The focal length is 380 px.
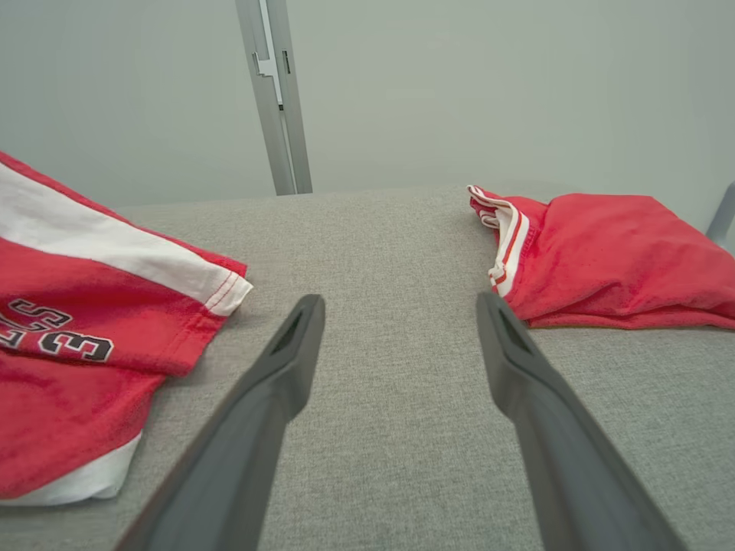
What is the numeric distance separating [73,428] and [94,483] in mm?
28

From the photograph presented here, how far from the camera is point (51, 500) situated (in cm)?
17.0

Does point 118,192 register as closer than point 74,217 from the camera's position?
No

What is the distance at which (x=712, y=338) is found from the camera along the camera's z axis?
0.241 metres

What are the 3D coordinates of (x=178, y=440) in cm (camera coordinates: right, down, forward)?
(-9.8, 8.6, 19.9)

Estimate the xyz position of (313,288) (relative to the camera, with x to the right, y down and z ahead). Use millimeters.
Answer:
(-41, 10, 291)

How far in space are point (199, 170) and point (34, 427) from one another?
0.645 m

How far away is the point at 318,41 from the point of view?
0.637 metres

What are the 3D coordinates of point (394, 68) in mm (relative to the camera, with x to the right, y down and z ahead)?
(49, -367, 663)

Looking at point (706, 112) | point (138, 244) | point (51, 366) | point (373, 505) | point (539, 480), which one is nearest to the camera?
point (539, 480)

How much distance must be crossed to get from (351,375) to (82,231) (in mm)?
174

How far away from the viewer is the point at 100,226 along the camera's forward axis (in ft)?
0.727

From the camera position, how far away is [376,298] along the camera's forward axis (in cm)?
27.9

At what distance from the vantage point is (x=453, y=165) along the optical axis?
0.766m

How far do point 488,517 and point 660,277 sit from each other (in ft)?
0.679

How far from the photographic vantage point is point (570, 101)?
27.55 inches

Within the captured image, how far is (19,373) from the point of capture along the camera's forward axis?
18.8 cm

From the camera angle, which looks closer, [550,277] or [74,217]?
[74,217]

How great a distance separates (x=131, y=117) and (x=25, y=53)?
179mm

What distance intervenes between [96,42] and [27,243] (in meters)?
0.606

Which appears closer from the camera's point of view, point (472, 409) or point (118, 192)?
point (472, 409)

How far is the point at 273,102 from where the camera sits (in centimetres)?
68.3

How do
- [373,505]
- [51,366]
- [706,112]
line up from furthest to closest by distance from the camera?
[706,112], [51,366], [373,505]
